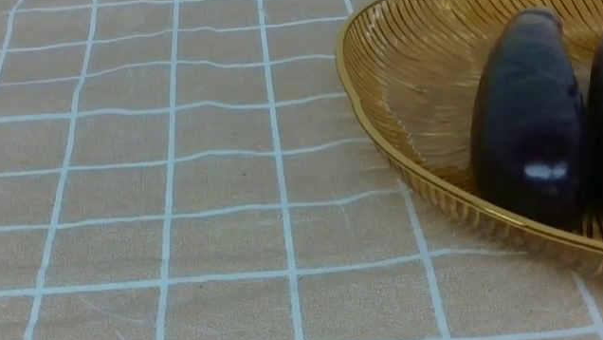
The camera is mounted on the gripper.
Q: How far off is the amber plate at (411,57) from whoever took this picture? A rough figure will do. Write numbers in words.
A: forty-one centimetres
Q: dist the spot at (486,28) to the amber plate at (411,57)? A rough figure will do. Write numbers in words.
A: four centimetres
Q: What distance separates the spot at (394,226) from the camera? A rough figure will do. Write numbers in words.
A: thirty-three centimetres
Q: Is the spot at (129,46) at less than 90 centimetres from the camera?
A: yes
